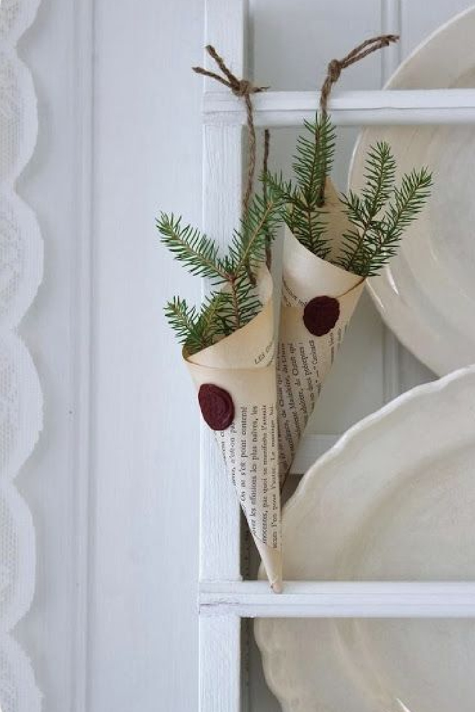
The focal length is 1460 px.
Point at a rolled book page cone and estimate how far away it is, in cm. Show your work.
Location: (246, 421)
Endpoints: (260, 270), (274, 589)
Span in pixels = sqrt((274 - 260)^2 + (589 - 270)^2) = 319 px
Real span: about 19.0 cm
Depth = focal length * real span / span in pixels = 1460 * 19.0 / 319 = 87.0 cm
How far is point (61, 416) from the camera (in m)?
1.013
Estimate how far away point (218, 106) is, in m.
0.910
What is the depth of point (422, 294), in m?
0.953
